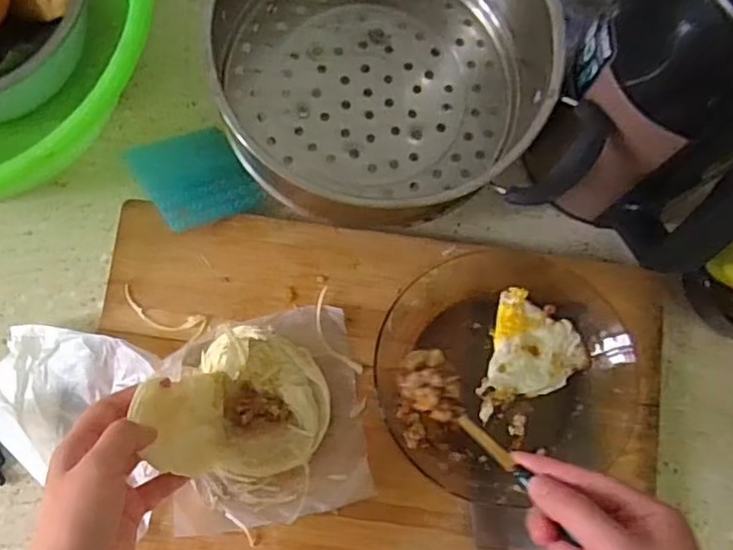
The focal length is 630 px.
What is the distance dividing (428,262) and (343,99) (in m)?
0.153

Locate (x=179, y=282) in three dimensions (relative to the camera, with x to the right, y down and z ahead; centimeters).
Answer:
(-15.4, 0.7, 50.3)

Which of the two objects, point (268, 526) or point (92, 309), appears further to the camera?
point (92, 309)

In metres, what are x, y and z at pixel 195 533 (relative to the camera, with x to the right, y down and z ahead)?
(-0.129, 0.193, 0.441)

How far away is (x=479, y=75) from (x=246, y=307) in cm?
27.7

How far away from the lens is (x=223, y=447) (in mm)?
456

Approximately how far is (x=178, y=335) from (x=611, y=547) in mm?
332

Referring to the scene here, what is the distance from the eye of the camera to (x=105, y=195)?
1.767 feet

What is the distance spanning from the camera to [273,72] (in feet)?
1.792

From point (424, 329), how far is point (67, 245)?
1.010ft

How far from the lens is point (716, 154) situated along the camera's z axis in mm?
464

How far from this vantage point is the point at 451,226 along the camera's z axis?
576 mm

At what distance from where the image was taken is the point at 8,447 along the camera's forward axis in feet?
1.473

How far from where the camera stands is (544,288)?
52.3cm

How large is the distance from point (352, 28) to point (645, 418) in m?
0.398

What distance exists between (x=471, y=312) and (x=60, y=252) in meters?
0.346

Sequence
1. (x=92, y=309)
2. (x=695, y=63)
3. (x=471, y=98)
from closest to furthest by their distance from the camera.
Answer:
(x=695, y=63)
(x=92, y=309)
(x=471, y=98)

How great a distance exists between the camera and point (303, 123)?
53.9cm

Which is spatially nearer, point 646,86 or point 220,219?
point 646,86

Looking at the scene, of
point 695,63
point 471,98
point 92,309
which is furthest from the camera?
point 471,98

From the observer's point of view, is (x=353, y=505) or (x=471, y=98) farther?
(x=471, y=98)

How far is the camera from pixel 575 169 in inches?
18.19

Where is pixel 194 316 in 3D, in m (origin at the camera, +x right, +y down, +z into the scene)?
(-0.140, 0.034, 0.495)
